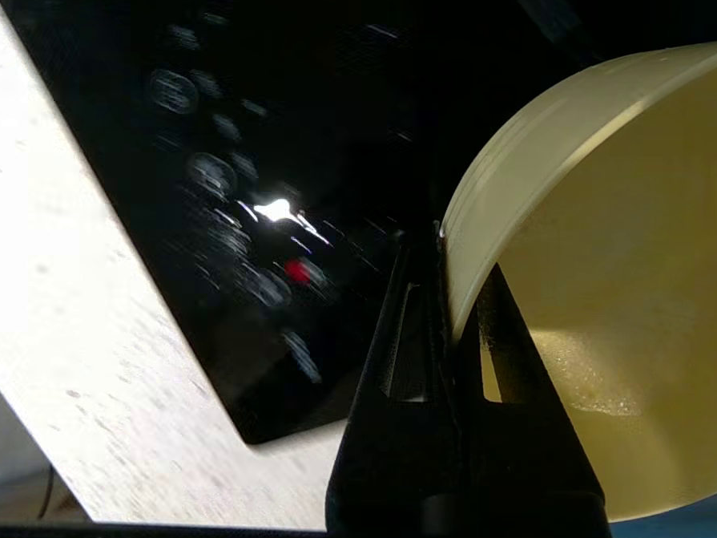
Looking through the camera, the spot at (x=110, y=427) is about 223 millimeters away.
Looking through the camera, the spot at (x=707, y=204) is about 146 millimeters away.
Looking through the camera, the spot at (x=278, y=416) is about 215 millimeters away.
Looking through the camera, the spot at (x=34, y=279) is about 199 millimeters away.
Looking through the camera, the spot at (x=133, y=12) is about 163 millimeters away.
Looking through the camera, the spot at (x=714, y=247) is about 150 millimeters away.
